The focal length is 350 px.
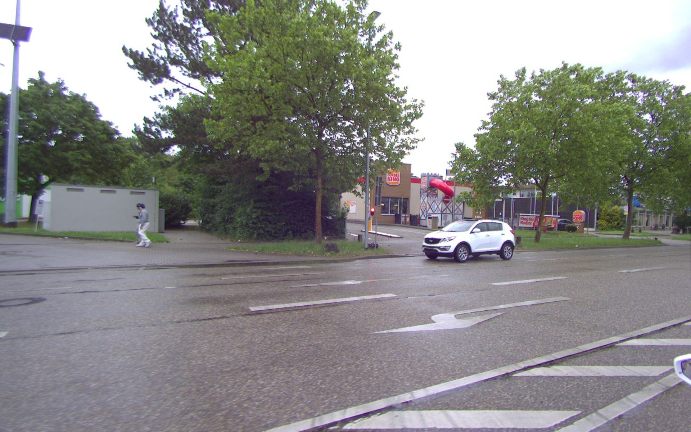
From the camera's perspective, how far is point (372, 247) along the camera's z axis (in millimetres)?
15902

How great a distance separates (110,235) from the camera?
16650 millimetres

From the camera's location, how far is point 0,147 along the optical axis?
73.6 feet

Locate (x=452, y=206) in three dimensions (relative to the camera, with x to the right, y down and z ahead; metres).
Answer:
(8.69, -1.00, 29.59)

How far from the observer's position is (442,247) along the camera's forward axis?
14378 millimetres

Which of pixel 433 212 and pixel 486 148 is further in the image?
pixel 433 212

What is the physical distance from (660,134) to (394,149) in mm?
22846

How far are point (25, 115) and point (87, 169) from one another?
14.4ft

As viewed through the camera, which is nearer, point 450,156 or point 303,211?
point 303,211

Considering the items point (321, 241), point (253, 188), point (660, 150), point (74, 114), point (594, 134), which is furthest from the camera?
point (660, 150)

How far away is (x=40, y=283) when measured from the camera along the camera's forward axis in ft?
24.3

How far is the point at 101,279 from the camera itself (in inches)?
320

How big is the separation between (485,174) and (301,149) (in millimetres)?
13135

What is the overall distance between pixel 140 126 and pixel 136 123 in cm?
410

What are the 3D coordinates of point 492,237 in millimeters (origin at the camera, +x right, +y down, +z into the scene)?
(5955, 739, 14614)

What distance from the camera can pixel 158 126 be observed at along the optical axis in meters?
23.3

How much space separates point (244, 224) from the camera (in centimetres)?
1893

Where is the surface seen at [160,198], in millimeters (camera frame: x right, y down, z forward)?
(-14840, -1495, 28026)

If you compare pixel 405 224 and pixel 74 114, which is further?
pixel 405 224

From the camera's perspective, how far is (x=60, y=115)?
23.1m

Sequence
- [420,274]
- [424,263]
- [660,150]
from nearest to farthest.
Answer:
[420,274], [424,263], [660,150]

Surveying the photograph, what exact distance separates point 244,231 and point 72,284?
11.4 meters

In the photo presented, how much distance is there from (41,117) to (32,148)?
2026 mm
